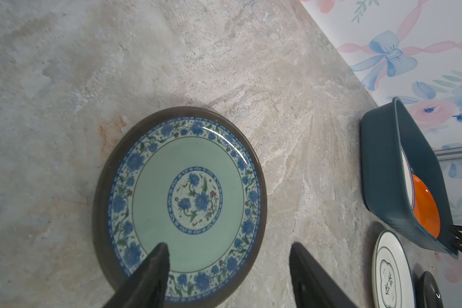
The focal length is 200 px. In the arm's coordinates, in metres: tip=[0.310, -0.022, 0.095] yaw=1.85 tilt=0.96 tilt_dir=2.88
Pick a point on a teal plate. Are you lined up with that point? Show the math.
Teal plate: at (180, 192)
Spot straight below the gripper: (172, 232)
Offset right in the image ≈ 0.004 m
Offset up in the image ≈ 0.029 m
Image right, in the arm's axes = (cos(yaw), sin(yaw)) = (cos(1.85), sin(1.85)) = (-0.276, 0.961)
Image up, in the arm's axes = (-sin(yaw), cos(yaw)) = (-0.961, -0.276)
Move = offset right · image right + offset up · image up = 0.004 · (-0.276, 0.961) + 0.029 · (-0.961, -0.276) = (-0.029, -0.004) m
Goal = tip + move = (0.310, -0.022) + (-0.029, -0.004) = (0.281, -0.026) m
Distance to move = √((-0.029)² + (-0.004)²) = 0.029 m
Lined up (within 0.02 m)? 0.029 ≥ 0.02, so no
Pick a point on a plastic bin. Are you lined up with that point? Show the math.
Plastic bin: at (389, 128)
Spot straight below the gripper: (172, 232)
Offset right in the image ≈ 0.381 m
Offset up in the image ≈ 0.147 m
Image right, in the arm's axes = (cos(yaw), sin(yaw)) = (cos(1.85), sin(1.85)) = (-0.276, 0.961)
Image up, in the arm's axes = (-sin(yaw), cos(yaw)) = (-0.961, -0.276)
Move = offset right · image right + offset up · image up = 0.381 · (-0.276, 0.961) + 0.147 · (-0.961, -0.276) = (-0.246, 0.326) m
Goal = tip + move = (0.310, -0.022) + (-0.246, 0.326) = (0.064, 0.304) m
Distance to move = √((-0.246)² + 0.326²) = 0.408 m
Lined up (within 0.02 m)? 0.408 ≥ 0.02, so no
